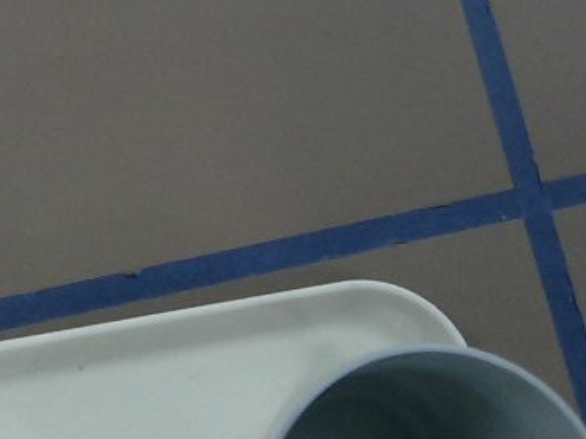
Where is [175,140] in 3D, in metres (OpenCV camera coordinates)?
(-0.038, -0.026, 0.254)

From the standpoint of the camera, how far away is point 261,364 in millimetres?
244

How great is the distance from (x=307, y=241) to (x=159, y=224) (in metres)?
0.048

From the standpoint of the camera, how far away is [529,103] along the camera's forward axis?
272 millimetres

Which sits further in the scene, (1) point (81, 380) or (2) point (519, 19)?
(2) point (519, 19)

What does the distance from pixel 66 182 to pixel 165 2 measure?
70 millimetres

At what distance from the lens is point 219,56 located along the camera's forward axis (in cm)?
26.1

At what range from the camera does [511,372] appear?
17.3cm

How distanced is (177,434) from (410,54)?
14.6 cm

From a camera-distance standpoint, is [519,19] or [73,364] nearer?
[73,364]

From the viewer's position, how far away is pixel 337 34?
267 millimetres

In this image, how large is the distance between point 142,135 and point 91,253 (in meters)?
0.042

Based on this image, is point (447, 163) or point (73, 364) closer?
point (73, 364)

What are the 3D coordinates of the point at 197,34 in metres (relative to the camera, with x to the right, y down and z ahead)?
(-0.032, -0.062, 0.261)

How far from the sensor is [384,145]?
26.3 centimetres

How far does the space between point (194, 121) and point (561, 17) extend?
0.434ft

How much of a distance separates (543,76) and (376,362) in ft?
0.463

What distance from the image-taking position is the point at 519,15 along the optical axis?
0.908ft

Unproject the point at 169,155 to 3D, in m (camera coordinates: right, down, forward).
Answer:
(-0.040, -0.021, 0.253)

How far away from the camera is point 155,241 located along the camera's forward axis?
248mm

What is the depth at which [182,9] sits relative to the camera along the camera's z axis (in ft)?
0.859
